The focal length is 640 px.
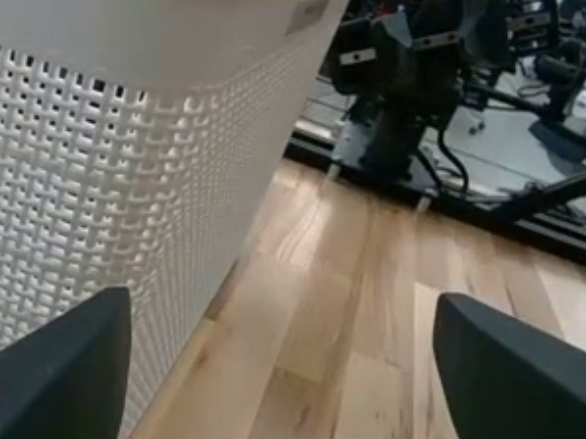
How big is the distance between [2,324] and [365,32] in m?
0.482

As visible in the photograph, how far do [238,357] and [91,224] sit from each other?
22.6 centimetres

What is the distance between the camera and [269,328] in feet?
1.304

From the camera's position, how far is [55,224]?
0.490 feet

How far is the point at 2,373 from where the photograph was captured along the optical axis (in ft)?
0.232

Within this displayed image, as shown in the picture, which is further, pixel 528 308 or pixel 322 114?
pixel 322 114

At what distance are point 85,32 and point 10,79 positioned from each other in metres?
0.022

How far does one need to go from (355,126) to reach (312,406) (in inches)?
19.67

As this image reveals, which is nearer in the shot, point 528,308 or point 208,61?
point 208,61

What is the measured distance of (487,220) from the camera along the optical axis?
2.350ft

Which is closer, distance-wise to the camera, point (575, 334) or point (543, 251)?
point (575, 334)

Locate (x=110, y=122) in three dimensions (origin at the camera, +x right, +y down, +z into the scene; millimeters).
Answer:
(-41, -22, 137)

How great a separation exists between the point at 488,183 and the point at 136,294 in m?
0.705

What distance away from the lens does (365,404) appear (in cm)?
36.4

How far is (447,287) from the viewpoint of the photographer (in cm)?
53.3

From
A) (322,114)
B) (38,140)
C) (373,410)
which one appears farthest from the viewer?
(322,114)

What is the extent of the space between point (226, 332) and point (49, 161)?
251 mm

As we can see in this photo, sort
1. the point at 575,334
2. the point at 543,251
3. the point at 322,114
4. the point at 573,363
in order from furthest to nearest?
1. the point at 322,114
2. the point at 543,251
3. the point at 575,334
4. the point at 573,363

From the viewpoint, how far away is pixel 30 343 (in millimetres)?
79

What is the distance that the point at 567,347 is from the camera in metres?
0.087

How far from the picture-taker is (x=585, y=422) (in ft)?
0.234

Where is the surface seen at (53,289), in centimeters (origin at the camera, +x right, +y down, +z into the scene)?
(-6.2, 1.8, 15.9)

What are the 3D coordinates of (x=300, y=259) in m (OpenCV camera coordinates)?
(0.005, 0.031, 0.492)
